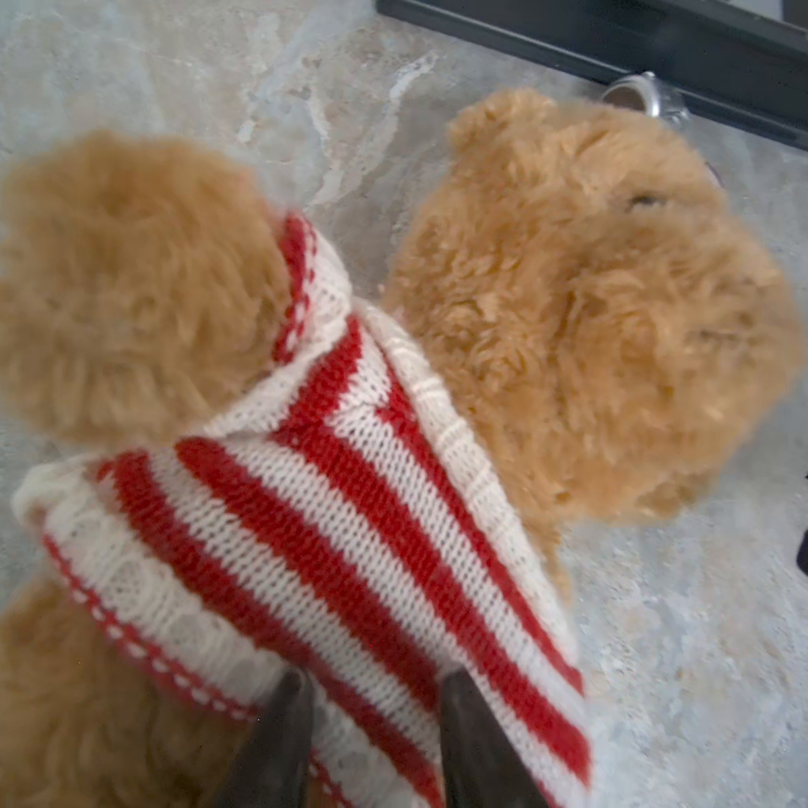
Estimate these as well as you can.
If the left and right halves of the photo were swapped, would the teddy bear end up in the left half?
yes

Nudging the teddy bear so it sits further from the image's vertical centre line means moving it which way, right or left?
right

